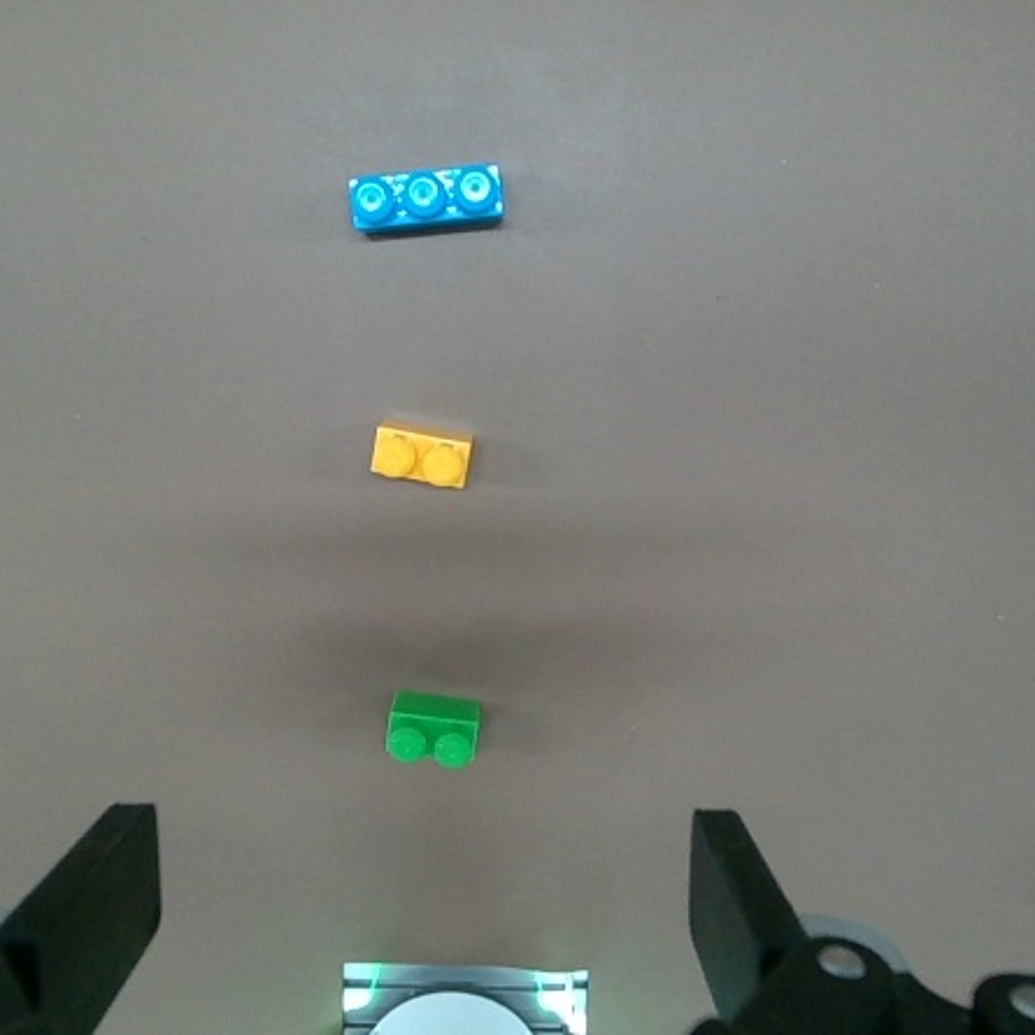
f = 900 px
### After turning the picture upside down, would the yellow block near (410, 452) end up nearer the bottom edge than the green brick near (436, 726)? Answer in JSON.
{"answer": "yes"}

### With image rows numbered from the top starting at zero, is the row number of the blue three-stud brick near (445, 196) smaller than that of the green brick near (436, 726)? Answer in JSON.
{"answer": "yes"}

